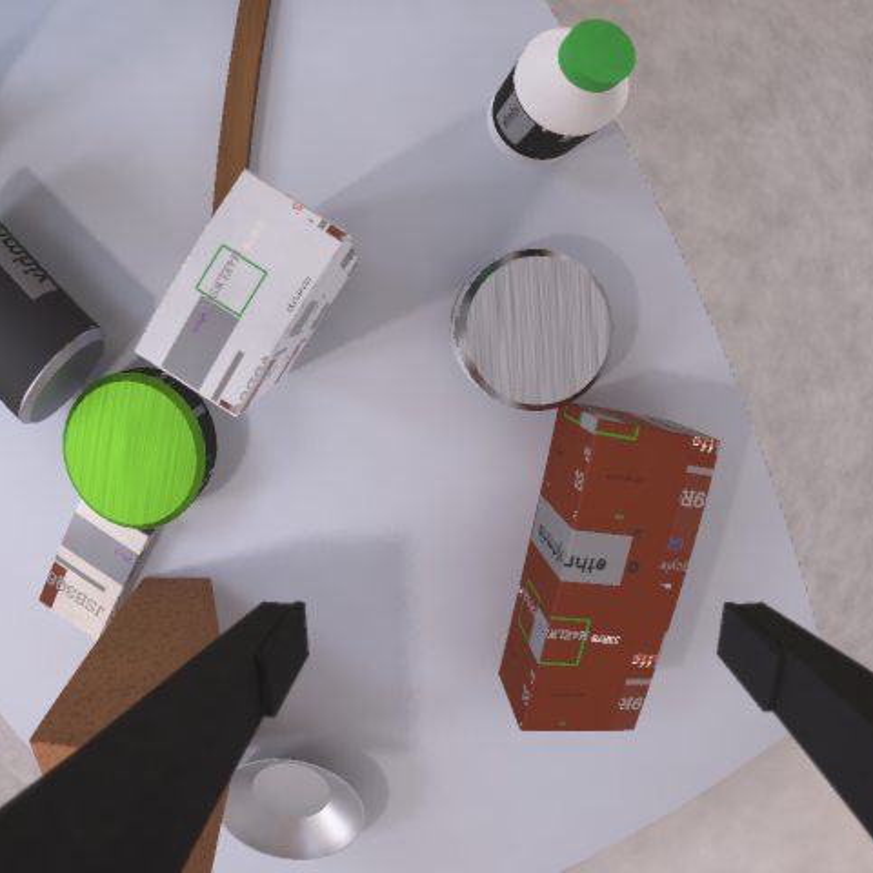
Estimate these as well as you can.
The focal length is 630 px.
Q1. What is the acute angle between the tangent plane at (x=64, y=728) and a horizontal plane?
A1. Approximately 90°.

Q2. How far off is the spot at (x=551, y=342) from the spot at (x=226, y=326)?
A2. Approximately 176 mm.

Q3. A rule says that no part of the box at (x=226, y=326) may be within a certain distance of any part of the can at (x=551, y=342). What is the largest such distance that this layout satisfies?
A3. Approximately 57 mm.

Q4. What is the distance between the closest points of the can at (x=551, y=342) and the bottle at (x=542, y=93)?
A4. Approximately 52 mm.

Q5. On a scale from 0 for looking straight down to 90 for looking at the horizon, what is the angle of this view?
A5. Approximately 13°.

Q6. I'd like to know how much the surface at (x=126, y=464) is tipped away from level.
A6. Approximately 0°.

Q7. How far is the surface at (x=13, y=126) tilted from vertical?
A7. Approximately 90°.

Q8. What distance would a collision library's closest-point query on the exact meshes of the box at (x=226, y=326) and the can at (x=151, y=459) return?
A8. Approximately 33 mm.

